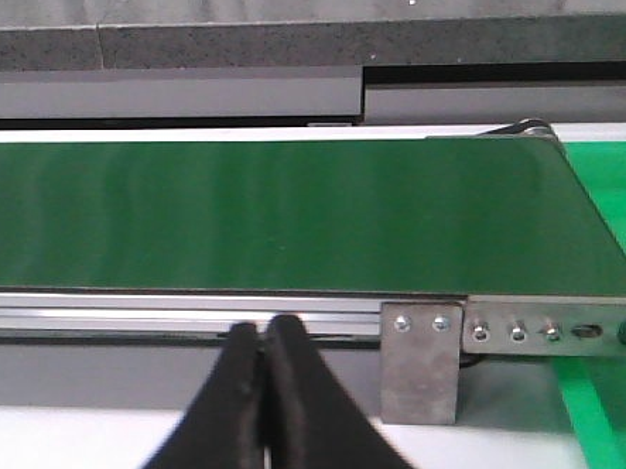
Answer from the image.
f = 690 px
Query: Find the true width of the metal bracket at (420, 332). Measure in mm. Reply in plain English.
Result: The metal bracket at (420, 332) is approximately 32 millimeters in width.
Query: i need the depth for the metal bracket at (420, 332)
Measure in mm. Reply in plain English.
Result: The estimated depth of the metal bracket at (420, 332) from the camera is 298 millimeters.
